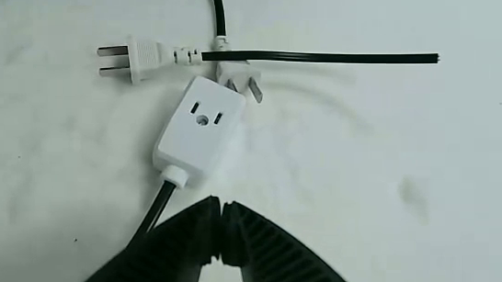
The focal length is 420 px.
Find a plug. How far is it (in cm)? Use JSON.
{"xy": [190, 145], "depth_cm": 18.4}
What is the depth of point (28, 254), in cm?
16.7
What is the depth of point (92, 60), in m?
0.22
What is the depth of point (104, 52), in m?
0.21
